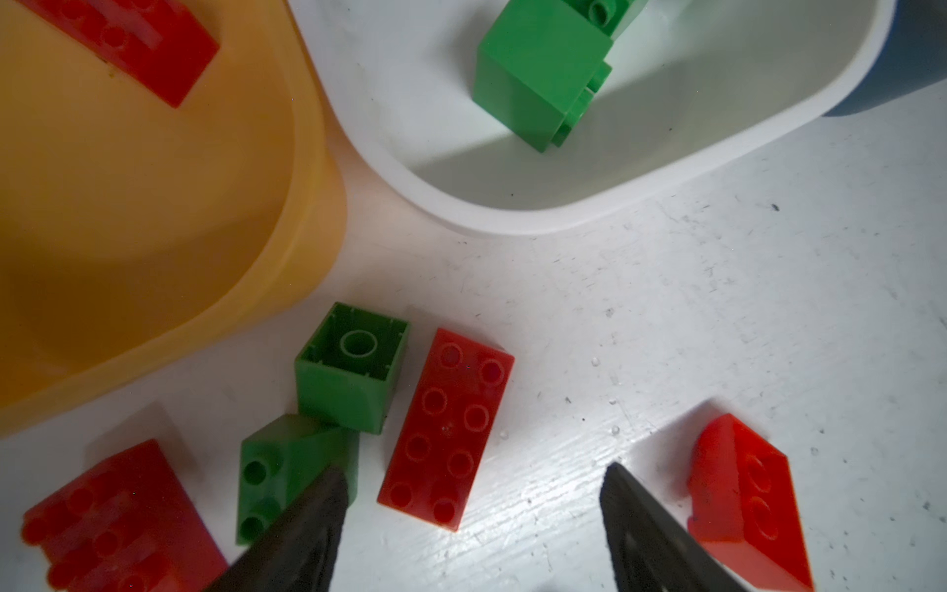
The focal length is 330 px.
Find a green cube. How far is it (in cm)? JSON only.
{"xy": [353, 379], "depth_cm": 11.2}
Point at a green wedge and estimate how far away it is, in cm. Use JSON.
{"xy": [281, 471], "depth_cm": 10.9}
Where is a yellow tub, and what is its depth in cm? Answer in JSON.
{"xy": [307, 154], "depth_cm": 7.9}
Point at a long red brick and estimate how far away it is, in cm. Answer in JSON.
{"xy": [445, 431], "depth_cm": 12.2}
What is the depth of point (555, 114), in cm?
12.1
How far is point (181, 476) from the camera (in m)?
0.134
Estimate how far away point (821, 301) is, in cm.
15.7
